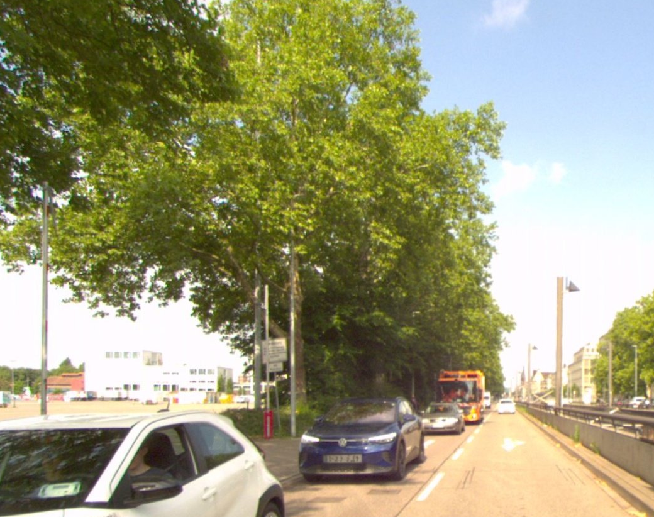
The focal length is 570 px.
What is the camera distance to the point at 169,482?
4.19 meters

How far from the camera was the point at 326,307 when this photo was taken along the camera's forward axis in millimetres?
27624

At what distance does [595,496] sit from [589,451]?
590cm

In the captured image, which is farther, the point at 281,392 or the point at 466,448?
the point at 281,392

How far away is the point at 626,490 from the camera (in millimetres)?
7572

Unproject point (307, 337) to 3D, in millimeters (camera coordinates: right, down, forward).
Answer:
(-759, 3490, 26912)

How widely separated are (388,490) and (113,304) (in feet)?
66.2

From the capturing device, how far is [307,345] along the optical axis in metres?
26.7

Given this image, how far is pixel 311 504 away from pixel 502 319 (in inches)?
1965

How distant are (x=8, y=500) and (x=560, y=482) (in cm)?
842

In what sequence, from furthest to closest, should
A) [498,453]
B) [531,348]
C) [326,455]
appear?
[531,348]
[498,453]
[326,455]

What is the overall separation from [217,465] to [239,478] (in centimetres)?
28

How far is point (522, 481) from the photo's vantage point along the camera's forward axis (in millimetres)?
9921

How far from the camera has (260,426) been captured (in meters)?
21.0

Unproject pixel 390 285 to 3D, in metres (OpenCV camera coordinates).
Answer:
(3.08, 1.14, 27.98)

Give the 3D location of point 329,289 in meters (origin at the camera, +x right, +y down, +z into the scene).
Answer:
(0.28, 1.41, 28.04)

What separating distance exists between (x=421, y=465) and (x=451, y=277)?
31196 mm

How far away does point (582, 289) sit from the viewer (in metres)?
22.8

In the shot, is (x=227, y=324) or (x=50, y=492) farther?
(x=227, y=324)

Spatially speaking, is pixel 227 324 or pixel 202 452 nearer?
pixel 202 452

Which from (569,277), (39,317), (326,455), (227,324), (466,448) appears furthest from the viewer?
(227,324)

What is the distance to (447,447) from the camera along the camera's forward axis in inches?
721

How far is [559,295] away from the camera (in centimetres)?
2284
